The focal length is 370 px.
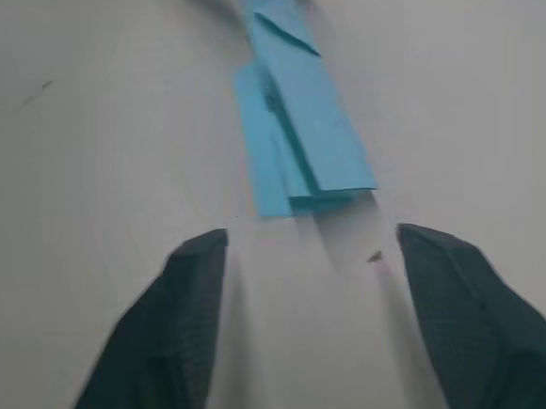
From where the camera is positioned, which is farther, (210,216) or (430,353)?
(210,216)

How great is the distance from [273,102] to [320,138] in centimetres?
3.2

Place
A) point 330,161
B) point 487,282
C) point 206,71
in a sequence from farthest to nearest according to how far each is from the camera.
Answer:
point 206,71
point 330,161
point 487,282

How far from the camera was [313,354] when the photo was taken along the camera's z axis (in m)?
0.109

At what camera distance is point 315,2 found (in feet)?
0.636

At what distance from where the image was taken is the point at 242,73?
0.163 metres

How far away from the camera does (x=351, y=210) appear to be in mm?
134

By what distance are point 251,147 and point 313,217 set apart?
1.45 inches

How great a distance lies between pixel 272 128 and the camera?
0.146m

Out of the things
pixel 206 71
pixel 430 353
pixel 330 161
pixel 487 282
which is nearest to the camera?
pixel 487 282

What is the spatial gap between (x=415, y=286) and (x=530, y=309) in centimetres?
3.8

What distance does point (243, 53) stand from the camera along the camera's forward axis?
0.170 metres

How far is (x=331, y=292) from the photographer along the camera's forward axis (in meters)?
0.119

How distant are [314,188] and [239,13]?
0.372 ft

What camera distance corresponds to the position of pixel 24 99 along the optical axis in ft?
0.471

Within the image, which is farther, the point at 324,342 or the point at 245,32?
the point at 245,32

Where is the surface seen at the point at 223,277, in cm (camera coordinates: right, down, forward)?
(-1.4, 2.1, 10.9)

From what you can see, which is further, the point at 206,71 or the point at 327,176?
the point at 206,71

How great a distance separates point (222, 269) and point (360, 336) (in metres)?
0.047

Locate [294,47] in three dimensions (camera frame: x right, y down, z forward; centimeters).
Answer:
(0.9, -6.6, 15.4)

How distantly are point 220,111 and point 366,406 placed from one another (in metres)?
0.118

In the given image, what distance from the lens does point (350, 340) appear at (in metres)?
0.112

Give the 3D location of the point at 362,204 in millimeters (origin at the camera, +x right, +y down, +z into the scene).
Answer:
(33, 0, 136)
